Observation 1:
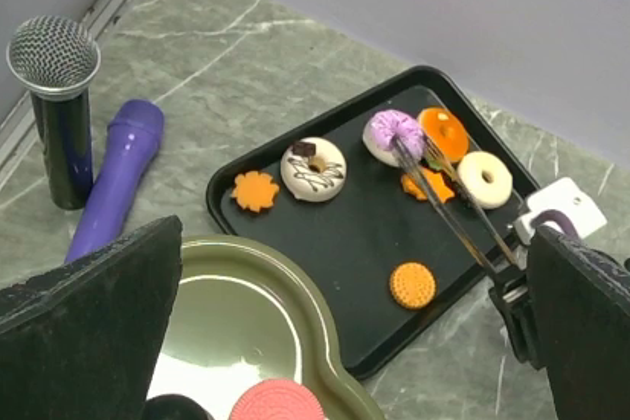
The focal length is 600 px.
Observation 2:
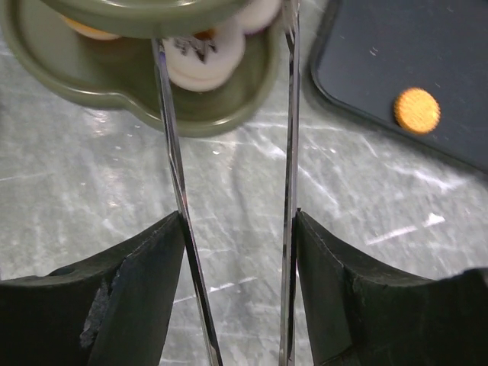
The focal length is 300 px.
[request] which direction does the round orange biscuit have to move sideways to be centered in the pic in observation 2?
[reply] Left
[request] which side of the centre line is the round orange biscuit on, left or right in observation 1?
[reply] Right
